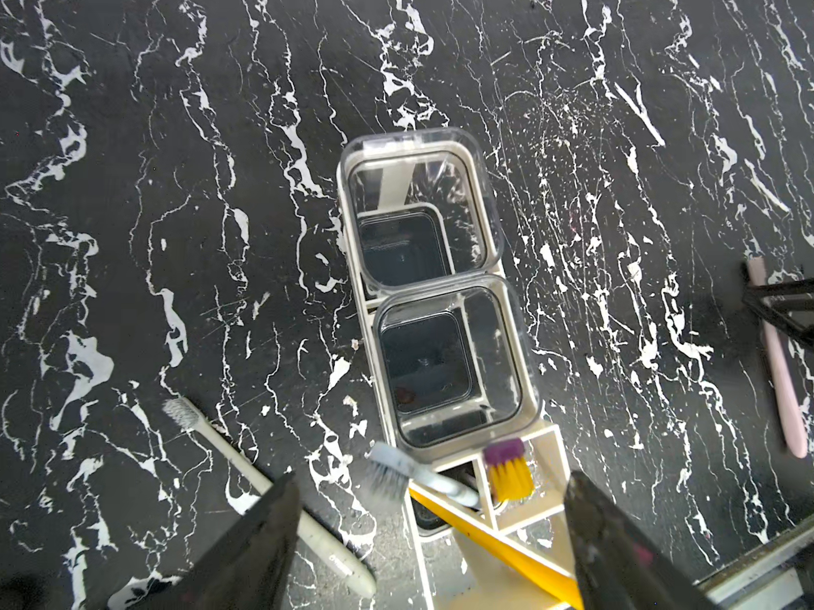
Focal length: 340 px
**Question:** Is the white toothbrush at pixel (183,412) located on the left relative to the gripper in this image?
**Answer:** yes

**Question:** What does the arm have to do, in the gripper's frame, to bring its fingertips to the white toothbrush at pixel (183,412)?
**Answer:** 16.3 cm to the left, 7.3 cm down, 10.4 cm forward

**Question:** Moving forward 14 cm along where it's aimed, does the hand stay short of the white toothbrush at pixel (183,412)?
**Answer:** no

